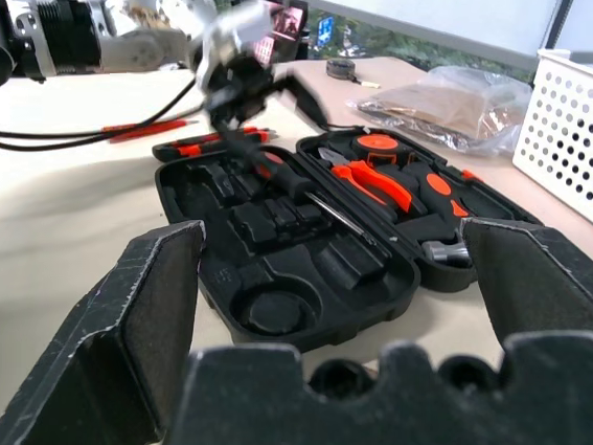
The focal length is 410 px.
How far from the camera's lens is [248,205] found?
0.354 m

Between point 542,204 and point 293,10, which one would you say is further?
point 293,10

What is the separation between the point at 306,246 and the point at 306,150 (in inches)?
6.86

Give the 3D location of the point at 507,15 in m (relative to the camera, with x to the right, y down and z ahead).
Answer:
(0.406, -0.398, 0.771)

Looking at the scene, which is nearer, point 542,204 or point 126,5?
point 126,5

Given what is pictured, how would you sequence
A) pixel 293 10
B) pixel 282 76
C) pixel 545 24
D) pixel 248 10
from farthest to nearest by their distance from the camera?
pixel 293 10 > pixel 545 24 > pixel 282 76 > pixel 248 10

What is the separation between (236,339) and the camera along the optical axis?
25.2cm

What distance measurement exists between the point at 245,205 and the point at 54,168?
22.0cm

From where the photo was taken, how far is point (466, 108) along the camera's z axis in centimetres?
56.3

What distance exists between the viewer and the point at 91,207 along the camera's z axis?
37.4cm

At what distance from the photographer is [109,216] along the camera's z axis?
1.201 feet

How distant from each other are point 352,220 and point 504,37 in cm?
67.0

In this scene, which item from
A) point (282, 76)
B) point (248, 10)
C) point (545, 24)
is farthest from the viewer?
point (545, 24)

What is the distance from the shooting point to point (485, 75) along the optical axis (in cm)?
61.0

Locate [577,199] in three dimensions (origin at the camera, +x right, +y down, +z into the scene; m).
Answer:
(0.285, -0.023, 0.406)

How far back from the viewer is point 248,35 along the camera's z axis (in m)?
0.325

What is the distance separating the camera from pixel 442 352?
0.860 feet

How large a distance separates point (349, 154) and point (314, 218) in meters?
0.138

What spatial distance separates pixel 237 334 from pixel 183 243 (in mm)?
171

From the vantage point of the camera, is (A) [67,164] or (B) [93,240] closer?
(B) [93,240]

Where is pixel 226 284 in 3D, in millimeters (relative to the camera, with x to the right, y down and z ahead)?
(-47, 41, 279)

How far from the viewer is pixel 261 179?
40.2 centimetres

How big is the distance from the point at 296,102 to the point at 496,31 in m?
0.605
